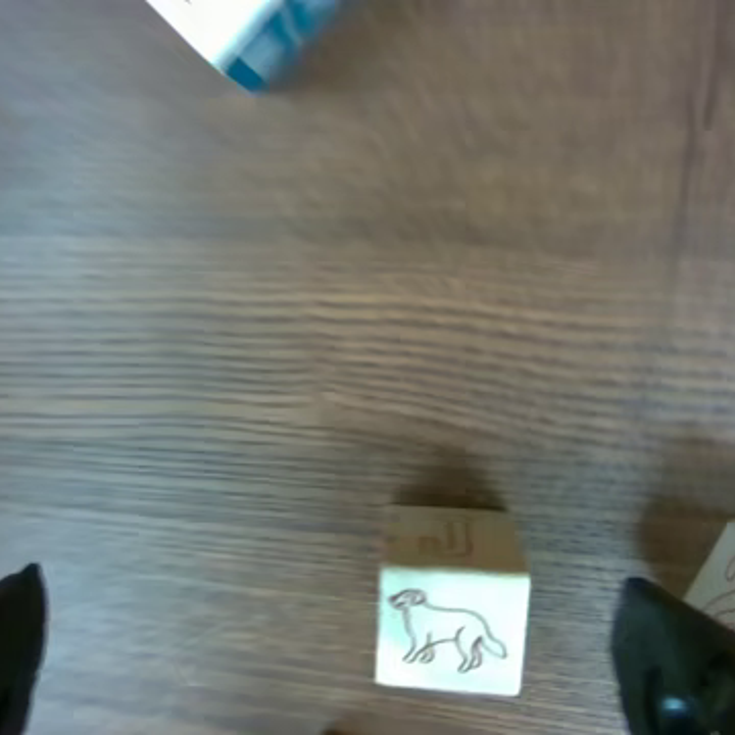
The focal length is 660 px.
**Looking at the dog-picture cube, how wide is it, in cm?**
3.0 centimeters

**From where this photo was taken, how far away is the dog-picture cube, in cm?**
13.4 centimeters

